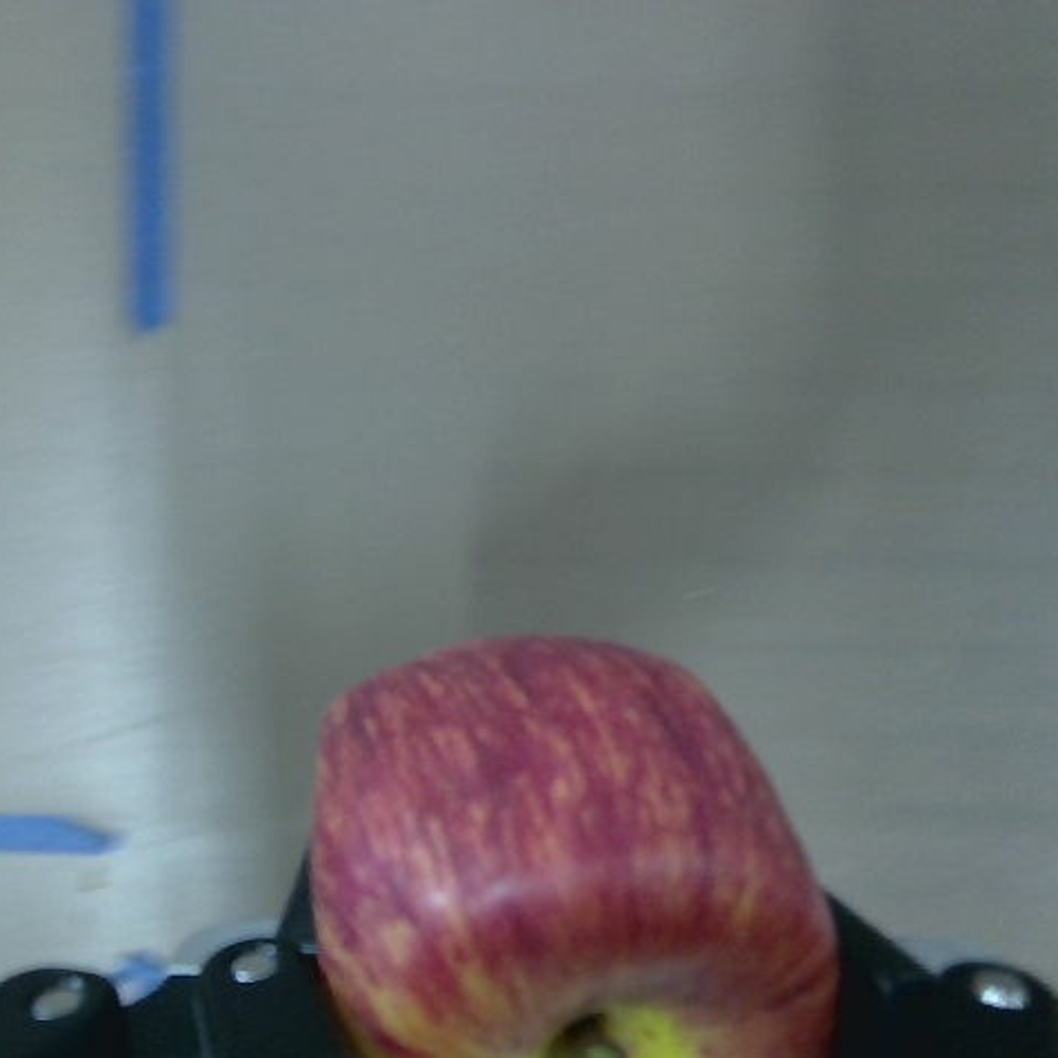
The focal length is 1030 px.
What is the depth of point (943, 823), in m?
0.233
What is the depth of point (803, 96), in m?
0.213
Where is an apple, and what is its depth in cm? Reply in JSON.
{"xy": [563, 879], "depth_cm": 10.7}
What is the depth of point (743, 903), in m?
0.111
